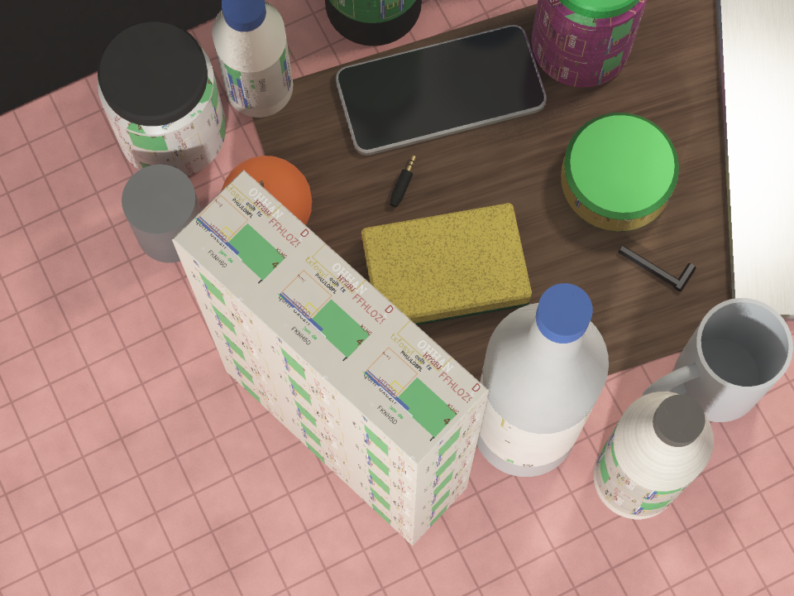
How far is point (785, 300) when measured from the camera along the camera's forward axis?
1204mm

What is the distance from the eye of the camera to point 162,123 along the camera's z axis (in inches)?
45.13

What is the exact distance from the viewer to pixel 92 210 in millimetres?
1238

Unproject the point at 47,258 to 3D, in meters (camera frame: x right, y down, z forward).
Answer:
(-0.262, -0.029, 1.228)

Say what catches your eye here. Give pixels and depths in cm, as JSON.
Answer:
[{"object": "mug", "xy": [735, 355], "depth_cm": 120.0}, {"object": "plug", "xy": [402, 184], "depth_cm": 123.3}]

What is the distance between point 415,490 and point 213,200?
0.20m

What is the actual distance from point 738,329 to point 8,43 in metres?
0.96

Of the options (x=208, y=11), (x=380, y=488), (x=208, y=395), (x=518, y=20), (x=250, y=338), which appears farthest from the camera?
(x=208, y=11)

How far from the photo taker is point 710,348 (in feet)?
3.94

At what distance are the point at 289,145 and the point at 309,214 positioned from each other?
0.245 ft

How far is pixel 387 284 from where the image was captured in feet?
3.92

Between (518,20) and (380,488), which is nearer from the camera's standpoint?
(380,488)

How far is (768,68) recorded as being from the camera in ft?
4.12

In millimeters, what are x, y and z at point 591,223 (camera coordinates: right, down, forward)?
(146, -55, 1227)

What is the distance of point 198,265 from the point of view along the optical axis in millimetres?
910

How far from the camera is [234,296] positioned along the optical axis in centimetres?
90.2

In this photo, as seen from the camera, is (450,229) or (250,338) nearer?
(250,338)

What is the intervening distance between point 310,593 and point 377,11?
1.409ft
